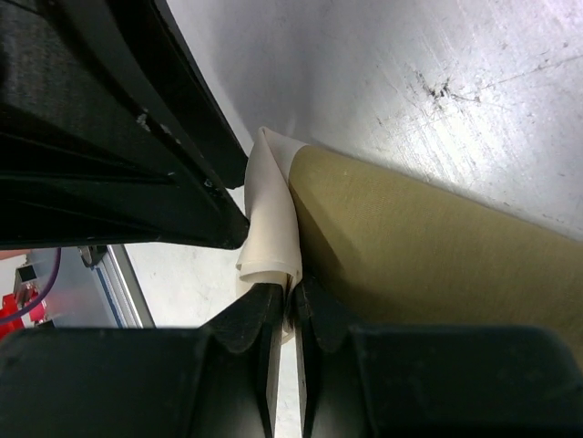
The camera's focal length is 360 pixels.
[request] What's the distance to the point at (461, 230) from the camera position? A rough figure will do.
[reply] 98 mm
[request] depth from camera for the point at (171, 84)
A rough figure will do.
[reply] 118 mm
[request] Between the point at (25, 71) and the point at (276, 45), which is at greater depth?
[reply] the point at (276, 45)
